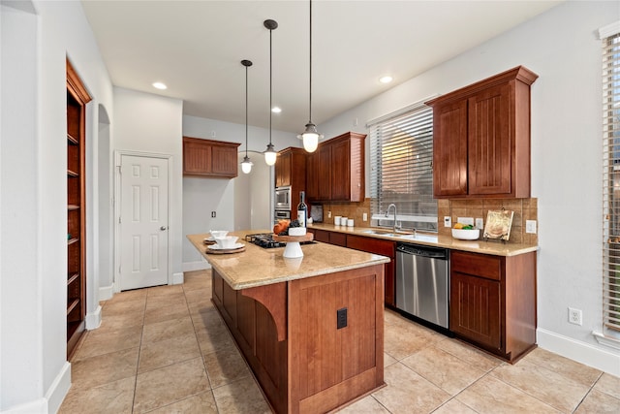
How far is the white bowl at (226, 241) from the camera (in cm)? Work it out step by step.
Edge pixels: (214, 240), (238, 238)
Physical size ≈ 18.2 cm
Size in pixels = √((238 - 214)² + (240 - 238)²) = 24 px
Focal length ≈ 270 px
Depth = focal length × physical size / size in pixels = 270 × 18.2 / 24 = 204.8 cm
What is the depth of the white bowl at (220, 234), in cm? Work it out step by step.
Edge pixels: (209, 232), (228, 232)
Physical size ≈ 17.8 cm
Size in pixels = 228 - 209 = 19 px
Depth = focal length × physical size / size in pixels = 270 × 17.8 / 19 = 252.9 cm
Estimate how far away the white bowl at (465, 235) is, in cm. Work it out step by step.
Edge pixels: (451, 234), (480, 234)
Physical size ≈ 28.4 cm
Size in pixels = 480 - 451 = 29 px
Depth = focal length × physical size / size in pixels = 270 × 28.4 / 29 = 264.4 cm
